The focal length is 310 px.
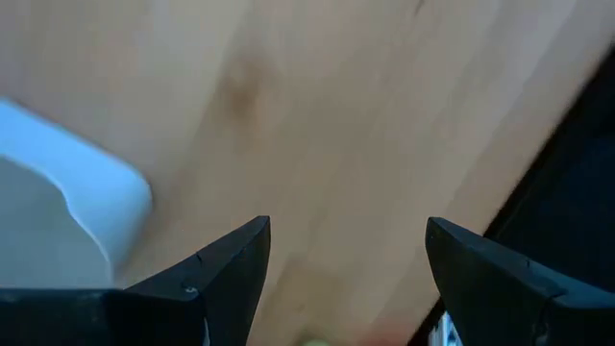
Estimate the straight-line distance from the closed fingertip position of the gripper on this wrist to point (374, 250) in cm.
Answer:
14.9

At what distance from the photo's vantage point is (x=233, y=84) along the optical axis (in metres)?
0.189

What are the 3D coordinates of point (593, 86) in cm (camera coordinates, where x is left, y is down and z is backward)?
(-20.8, -6.7, -22.6)

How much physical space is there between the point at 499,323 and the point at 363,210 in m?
0.173

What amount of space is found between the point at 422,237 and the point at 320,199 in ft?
0.448

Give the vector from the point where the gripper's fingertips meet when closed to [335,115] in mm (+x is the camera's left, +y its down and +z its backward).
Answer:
(-7, -59, -96)

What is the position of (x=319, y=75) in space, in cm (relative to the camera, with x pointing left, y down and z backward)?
(-0.6, -6.4, -19.5)

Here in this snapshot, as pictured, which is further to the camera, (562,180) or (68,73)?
(562,180)

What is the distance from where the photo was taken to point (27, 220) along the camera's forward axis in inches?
7.64

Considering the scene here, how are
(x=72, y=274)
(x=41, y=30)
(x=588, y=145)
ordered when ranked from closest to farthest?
(x=41, y=30) → (x=72, y=274) → (x=588, y=145)

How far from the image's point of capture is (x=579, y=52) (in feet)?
0.708

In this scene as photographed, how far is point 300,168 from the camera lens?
21.5 centimetres

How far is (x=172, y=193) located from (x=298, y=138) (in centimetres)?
9.2

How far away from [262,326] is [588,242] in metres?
0.296

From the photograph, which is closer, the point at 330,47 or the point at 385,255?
the point at 330,47

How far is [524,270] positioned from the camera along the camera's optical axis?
6.6 cm

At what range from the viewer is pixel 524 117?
0.745ft

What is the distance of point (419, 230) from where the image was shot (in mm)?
94

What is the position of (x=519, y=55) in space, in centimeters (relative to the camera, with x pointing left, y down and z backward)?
(-14.2, -8.3, -21.0)

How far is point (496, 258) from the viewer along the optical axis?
2.84 inches

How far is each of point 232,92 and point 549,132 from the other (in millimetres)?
235

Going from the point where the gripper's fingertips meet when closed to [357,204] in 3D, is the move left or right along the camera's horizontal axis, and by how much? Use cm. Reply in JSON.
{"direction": "right", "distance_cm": 2.5}

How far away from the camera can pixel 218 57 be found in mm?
183

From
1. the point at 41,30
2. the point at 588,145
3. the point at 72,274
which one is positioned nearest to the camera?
the point at 41,30

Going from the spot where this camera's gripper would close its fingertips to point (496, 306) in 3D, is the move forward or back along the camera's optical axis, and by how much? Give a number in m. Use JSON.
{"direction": "back", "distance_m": 0.049}

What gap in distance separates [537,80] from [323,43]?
0.513ft

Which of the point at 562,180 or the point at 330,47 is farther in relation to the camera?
the point at 562,180
